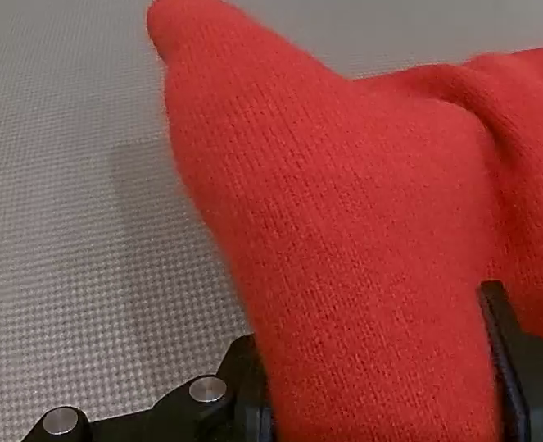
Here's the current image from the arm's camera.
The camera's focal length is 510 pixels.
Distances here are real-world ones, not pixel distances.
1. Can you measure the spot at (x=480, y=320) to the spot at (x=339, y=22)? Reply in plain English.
About 0.276 m, straight-line.
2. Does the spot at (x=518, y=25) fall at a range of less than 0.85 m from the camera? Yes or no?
yes
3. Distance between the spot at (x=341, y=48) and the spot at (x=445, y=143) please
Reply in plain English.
Approximately 0.201 m.
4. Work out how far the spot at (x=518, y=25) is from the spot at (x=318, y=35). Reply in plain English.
I'd say 0.177 m.
